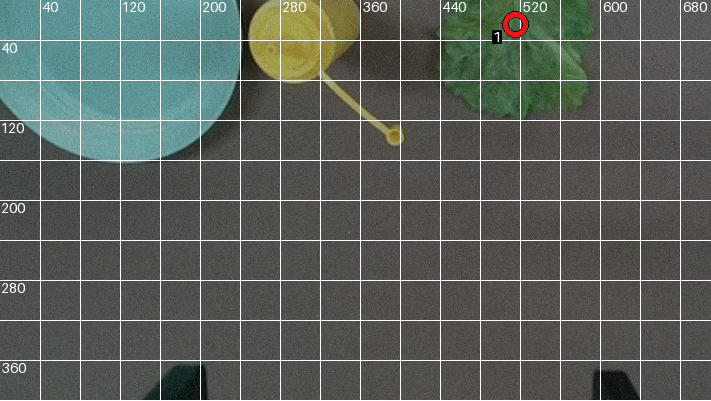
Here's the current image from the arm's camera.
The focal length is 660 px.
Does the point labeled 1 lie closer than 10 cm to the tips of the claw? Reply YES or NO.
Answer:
NO
